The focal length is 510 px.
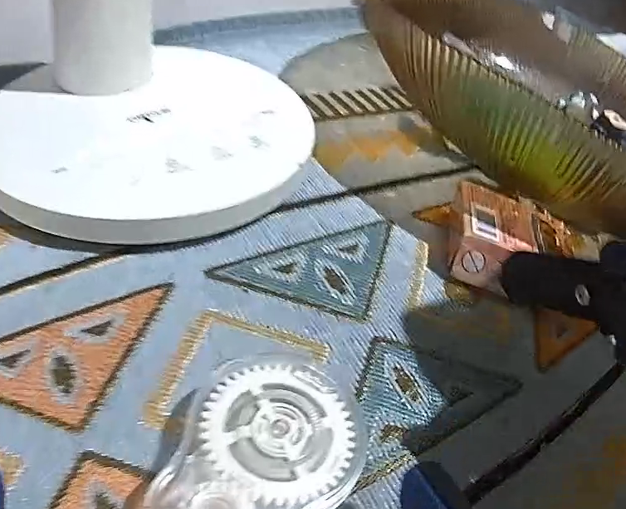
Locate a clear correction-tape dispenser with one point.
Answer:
(254, 482)

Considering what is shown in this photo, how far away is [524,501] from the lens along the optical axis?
0.14m

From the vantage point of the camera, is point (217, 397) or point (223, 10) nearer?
point (217, 397)

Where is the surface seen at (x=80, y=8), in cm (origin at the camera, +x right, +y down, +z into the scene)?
(-9.4, -11.2, 18.9)

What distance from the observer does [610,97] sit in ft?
1.17

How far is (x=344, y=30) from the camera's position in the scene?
370 mm

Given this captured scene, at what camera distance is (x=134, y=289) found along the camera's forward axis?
6.40 inches

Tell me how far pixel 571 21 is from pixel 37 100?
0.51 meters

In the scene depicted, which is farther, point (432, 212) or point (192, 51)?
point (192, 51)

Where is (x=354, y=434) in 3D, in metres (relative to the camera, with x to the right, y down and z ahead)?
(0.013, 0.051, 0.142)

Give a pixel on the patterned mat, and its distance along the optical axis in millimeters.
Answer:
(55, 349), 139 millimeters

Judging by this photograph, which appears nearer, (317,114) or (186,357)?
(186,357)

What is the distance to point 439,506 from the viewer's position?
91 millimetres

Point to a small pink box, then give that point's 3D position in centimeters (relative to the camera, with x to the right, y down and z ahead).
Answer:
(482,245), at (6.7, -0.5, 19.3)

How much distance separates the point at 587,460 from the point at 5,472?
18.8 centimetres

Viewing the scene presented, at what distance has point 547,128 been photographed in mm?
183

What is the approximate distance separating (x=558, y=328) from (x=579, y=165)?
0.07 metres

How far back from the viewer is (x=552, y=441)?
0.514ft

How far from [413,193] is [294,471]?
0.515ft

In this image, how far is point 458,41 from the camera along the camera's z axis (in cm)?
36.4
